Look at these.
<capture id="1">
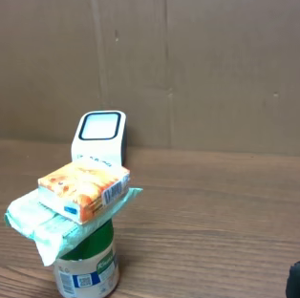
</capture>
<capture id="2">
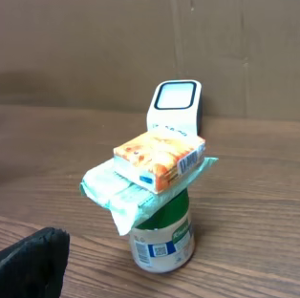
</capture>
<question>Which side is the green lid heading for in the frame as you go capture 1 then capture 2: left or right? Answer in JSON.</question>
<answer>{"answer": "right"}</answer>
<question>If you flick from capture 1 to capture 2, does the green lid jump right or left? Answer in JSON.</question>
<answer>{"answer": "right"}</answer>
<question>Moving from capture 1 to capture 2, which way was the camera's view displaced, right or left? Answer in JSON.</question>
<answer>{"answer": "left"}</answer>
